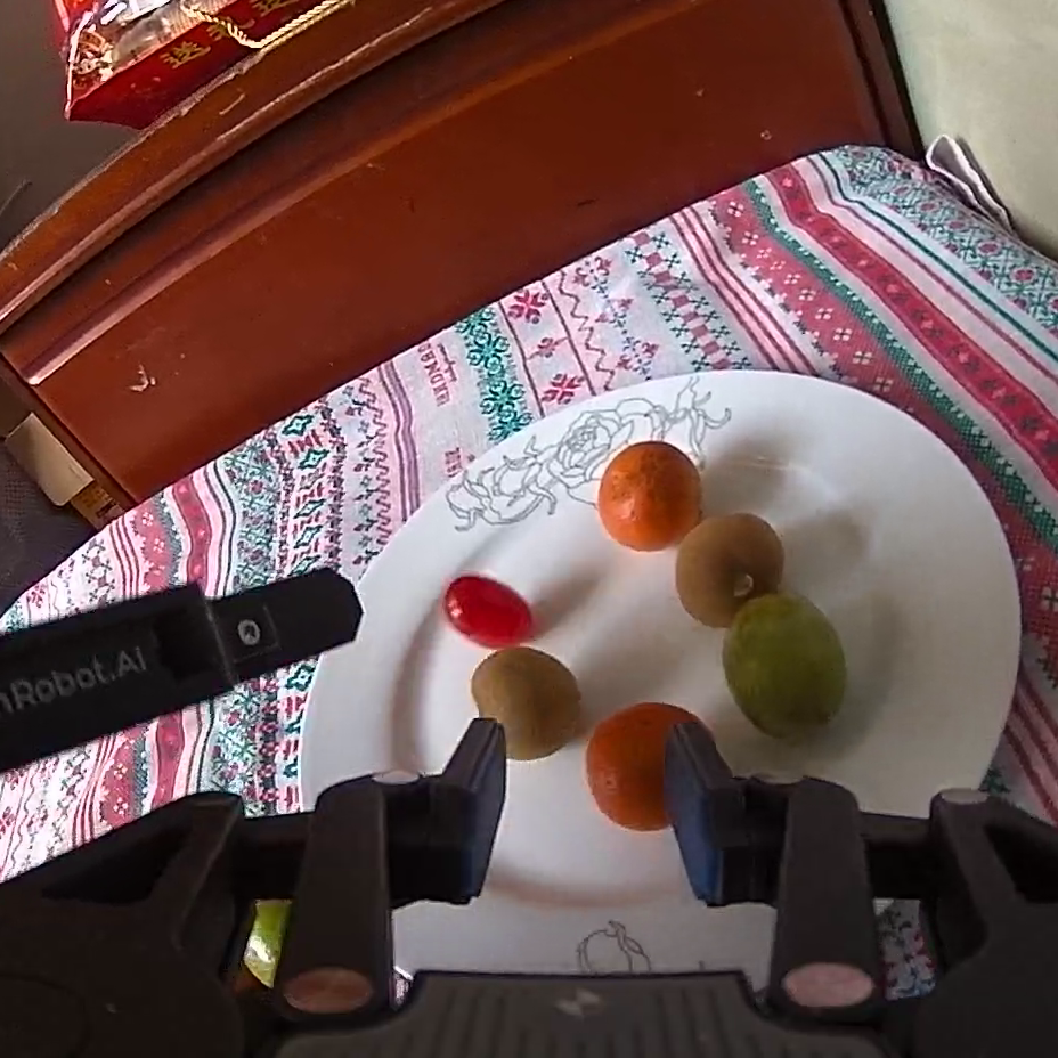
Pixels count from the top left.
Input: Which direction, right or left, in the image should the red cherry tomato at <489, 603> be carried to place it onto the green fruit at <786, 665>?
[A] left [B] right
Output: B
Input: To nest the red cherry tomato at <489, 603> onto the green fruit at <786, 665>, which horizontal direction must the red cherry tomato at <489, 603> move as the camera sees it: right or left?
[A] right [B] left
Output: A
